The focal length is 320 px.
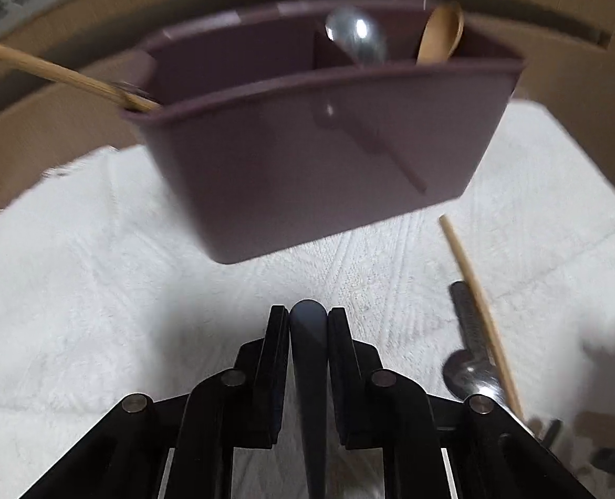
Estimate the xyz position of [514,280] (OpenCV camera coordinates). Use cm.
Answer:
(12.4, 2.1, 16.5)

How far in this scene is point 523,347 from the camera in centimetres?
14.5

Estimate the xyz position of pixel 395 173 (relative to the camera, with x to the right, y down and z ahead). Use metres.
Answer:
(0.044, -0.037, 0.153)

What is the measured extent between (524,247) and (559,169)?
0.110m

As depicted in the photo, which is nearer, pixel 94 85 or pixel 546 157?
pixel 94 85

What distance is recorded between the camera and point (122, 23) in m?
0.130

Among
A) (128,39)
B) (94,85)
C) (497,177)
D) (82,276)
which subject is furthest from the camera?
(497,177)

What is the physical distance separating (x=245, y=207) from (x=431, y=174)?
0.101 meters

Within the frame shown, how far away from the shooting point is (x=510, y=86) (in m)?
0.122

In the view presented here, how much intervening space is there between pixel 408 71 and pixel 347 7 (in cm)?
7.8

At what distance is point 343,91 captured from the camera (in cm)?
10.3

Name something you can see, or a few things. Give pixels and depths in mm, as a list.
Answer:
- dark blue spoon [309, 379]: 112 mm
- chopstick [58, 71]: 64 mm
- wooden spoon [442, 33]: 147 mm
- purple utensil caddy [305, 159]: 127 mm
- metal spoon [356, 33]: 140 mm

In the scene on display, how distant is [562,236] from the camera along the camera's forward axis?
0.179 m

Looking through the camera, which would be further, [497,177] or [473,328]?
[497,177]

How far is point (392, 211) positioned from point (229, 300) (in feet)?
0.342

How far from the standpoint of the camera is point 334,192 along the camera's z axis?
0.499 ft

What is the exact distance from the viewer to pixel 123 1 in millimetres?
118

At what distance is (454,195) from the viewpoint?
0.194 meters
